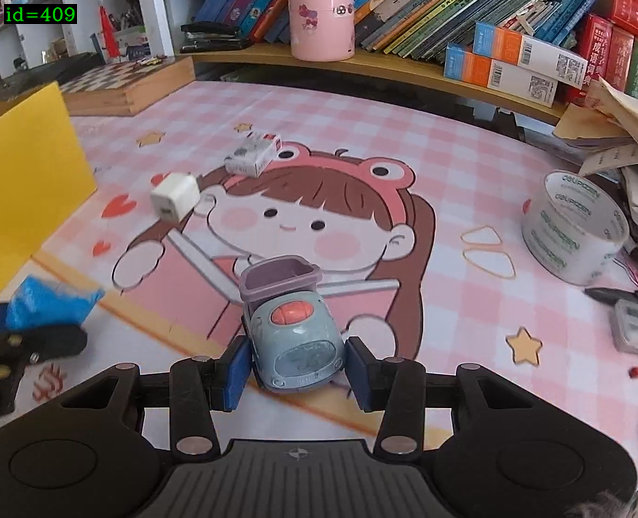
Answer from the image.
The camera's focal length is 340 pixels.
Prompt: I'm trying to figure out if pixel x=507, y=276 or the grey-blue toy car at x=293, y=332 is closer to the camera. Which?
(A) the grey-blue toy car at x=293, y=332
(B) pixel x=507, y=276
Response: A

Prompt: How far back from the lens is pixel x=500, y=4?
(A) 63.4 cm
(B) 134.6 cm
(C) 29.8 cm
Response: C

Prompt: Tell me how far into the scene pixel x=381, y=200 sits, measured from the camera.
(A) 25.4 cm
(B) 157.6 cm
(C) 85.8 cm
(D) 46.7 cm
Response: A

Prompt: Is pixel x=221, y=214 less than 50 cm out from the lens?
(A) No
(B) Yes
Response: B

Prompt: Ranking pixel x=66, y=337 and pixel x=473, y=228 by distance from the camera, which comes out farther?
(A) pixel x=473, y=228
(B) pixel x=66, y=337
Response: A

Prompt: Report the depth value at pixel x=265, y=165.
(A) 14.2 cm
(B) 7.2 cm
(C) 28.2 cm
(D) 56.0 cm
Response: C

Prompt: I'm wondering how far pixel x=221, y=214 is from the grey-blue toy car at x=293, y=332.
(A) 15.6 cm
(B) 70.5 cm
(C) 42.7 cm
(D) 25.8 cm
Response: A

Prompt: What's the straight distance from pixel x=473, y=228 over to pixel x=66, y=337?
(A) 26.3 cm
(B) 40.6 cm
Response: A

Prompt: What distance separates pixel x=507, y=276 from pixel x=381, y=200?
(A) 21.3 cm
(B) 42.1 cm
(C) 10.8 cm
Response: C

